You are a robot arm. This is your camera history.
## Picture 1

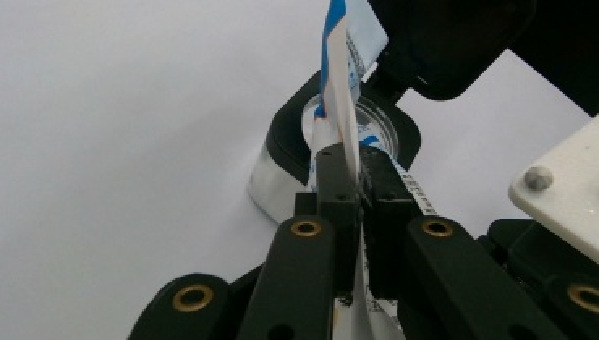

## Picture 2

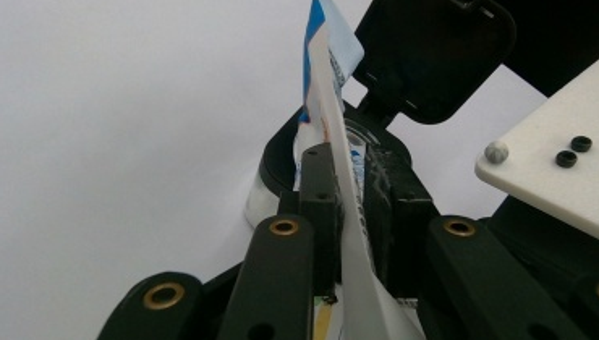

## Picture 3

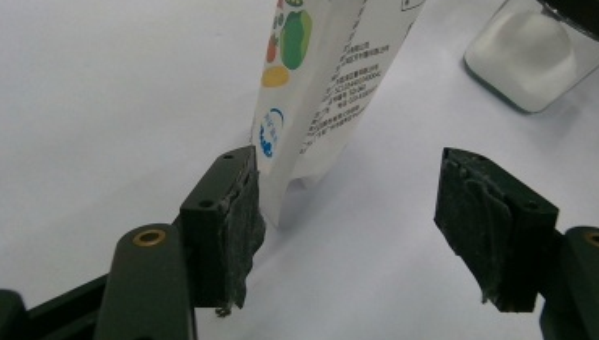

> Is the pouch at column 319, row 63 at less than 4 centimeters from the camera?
Nope
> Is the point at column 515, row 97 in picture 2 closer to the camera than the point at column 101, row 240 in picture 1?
Nope
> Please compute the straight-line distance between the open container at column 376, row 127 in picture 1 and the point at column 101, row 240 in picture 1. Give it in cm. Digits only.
17.2
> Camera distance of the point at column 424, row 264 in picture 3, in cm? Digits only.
16.6
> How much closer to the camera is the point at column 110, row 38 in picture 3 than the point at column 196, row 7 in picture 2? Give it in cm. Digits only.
14.3
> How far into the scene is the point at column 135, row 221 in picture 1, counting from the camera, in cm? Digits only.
21.6
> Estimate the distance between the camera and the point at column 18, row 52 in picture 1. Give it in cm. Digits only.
24.4
